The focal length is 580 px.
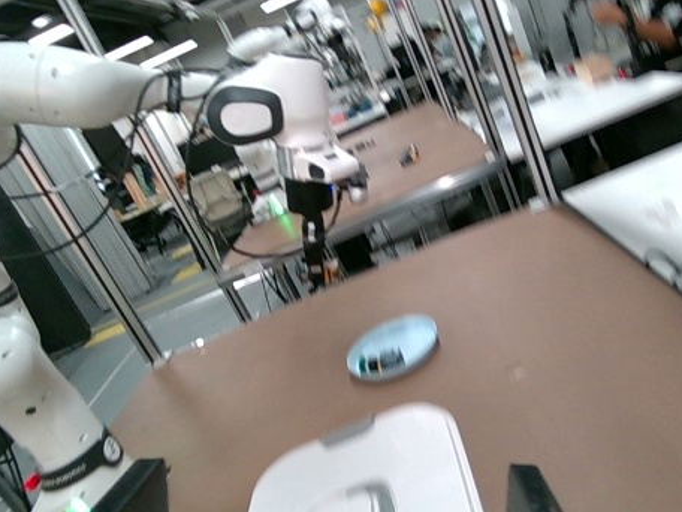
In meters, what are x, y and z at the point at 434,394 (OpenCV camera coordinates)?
(0.151, 0.222, 0.919)

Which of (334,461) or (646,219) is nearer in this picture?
(334,461)

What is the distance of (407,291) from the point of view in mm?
1330

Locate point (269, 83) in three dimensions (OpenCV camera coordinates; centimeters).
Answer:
(-10.2, -25.1, 85.5)

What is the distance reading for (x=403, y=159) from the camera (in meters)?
2.78

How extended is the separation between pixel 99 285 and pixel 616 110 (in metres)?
1.87

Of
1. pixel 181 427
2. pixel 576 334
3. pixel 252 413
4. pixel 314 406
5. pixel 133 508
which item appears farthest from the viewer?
pixel 181 427

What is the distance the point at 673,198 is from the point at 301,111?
0.82 metres

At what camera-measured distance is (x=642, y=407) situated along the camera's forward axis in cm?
69.4

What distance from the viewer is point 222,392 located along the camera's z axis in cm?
127.6

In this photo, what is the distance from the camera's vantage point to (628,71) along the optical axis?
95.84 inches

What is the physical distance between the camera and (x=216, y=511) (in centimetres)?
89.5

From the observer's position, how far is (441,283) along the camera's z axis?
1.29 metres

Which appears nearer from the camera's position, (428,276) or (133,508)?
(133,508)

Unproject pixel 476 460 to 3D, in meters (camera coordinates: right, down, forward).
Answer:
(0.177, 0.268, 0.742)

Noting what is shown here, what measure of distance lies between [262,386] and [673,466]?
0.81 metres

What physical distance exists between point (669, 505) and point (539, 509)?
0.57 meters

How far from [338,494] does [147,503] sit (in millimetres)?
458

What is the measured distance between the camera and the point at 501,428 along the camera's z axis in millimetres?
775

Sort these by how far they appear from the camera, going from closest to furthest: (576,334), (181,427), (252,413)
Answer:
(576,334), (252,413), (181,427)

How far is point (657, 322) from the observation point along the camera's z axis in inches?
32.67

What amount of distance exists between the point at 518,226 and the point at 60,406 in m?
1.03

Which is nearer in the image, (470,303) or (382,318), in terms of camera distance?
(470,303)
